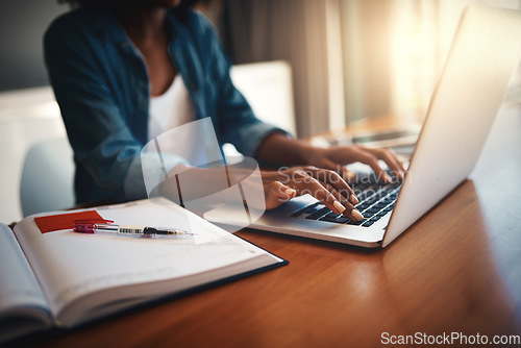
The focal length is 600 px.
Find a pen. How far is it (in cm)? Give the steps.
Position in the image: (124, 229)
Endpoints: (74, 225), (194, 234)
Apparent size = √((194 − 74)² + (234 − 225)²) = 120 px
Actual size ≈ 13.2 cm
Distance from the camera = focal length × actual size / apparent size = 600 × 13.2 / 120 = 66.0 cm
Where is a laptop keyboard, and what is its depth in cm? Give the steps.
Position in the image: (367, 204)
Endpoints: (291, 216), (397, 195)
Apparent size = √((397 − 291)² + (216 − 195)²) = 108 px
Actual size ≈ 13.4 cm
Distance from the camera = focal length × actual size / apparent size = 600 × 13.4 / 108 = 74.4 cm
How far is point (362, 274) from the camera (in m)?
0.584
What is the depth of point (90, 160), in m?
0.877
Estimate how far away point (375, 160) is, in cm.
84.3
